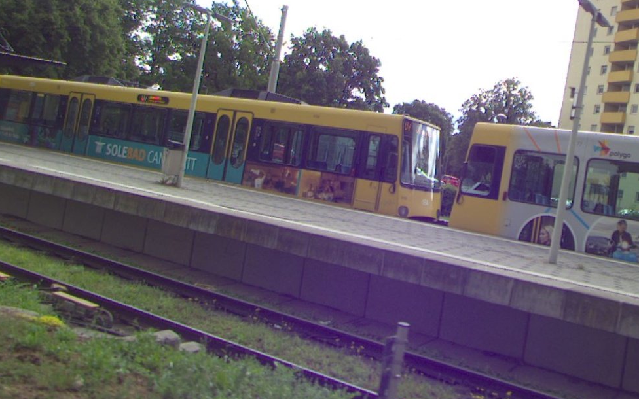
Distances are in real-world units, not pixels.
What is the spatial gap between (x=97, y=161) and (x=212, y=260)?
475 inches

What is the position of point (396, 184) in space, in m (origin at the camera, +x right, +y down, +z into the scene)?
(1.94, -0.35, 16.00)

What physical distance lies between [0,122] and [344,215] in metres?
18.0

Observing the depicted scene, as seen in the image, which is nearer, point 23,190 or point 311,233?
point 311,233

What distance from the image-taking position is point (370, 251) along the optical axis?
849 centimetres

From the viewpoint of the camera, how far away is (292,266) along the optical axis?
1014cm

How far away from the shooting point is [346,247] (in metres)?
8.71

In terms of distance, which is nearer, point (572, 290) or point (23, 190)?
point (572, 290)

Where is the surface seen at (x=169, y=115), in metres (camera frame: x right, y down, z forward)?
(-4.57, -2.54, 20.98)

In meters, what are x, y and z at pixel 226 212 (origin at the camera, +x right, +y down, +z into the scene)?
(-1.39, 0.19, 10.27)

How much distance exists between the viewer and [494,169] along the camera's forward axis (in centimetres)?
1426

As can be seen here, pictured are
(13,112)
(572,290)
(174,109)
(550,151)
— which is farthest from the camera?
(13,112)

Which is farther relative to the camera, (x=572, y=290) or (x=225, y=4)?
(x=225, y=4)

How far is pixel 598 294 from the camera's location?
22.1ft

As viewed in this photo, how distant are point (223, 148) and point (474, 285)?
14128mm

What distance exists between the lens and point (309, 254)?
9.06 metres

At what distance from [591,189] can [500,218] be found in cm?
212

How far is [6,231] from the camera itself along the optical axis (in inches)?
480

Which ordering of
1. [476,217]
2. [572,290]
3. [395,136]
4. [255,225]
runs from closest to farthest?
[572,290]
[255,225]
[476,217]
[395,136]

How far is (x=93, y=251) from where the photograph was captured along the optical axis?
11841 millimetres

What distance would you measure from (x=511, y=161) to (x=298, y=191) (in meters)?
6.06

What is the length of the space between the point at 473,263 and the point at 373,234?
97.6 inches

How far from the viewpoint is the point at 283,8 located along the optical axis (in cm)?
2324
